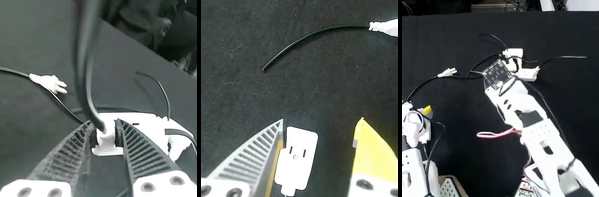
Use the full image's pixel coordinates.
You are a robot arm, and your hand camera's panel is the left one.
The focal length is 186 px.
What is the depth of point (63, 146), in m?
0.099
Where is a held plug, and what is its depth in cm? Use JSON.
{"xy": [104, 141], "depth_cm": 12.3}
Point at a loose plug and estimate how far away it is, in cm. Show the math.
Position in the image: (46, 82)
Edge pixels: (38, 75), (67, 91)
Size in the image = √((67 - 38)² + (91 - 75)²) = 33 px
Actual size ≈ 5.0 cm
Depth = focal length · actual size / size in the image = 186 · 5.0 / 33 = 28.2 cm
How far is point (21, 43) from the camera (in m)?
0.306
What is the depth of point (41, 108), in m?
0.251
